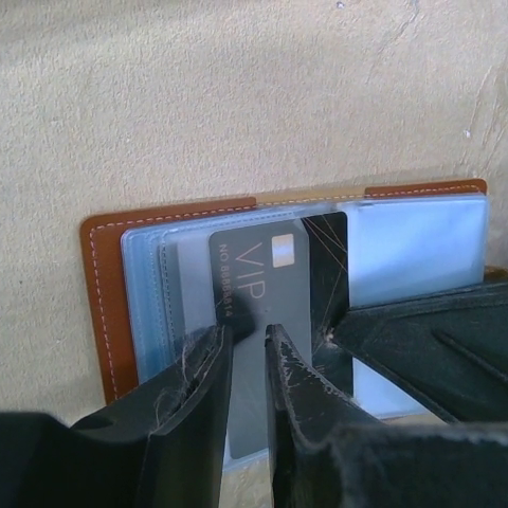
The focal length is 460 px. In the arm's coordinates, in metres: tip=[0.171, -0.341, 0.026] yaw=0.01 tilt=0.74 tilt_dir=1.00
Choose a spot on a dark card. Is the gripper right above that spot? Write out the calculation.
Dark card: at (265, 270)
Spot straight below the gripper: (226, 317)
Offset right in the picture ≈ 0.013 m
Offset up in the picture ≈ 0.018 m
Picture right, in the arm's axes = (cos(yaw), sin(yaw)) = (cos(0.01), sin(0.01)) = (1.000, 0.010)
Picture up, in the arm's axes = (-sin(yaw), cos(yaw)) = (-0.010, 1.000)
Move = offset right × picture right + offset up × picture up = 0.013 × (1.000, 0.010) + 0.018 × (-0.010, 1.000) = (0.013, 0.018) m
Goal = tip + move = (0.171, -0.341) + (0.013, 0.018) = (0.184, -0.323) m
Distance to move = √(0.013² + 0.018²) = 0.022 m
Lined up (within 0.02 m)? 0.022 ≥ 0.02, so no
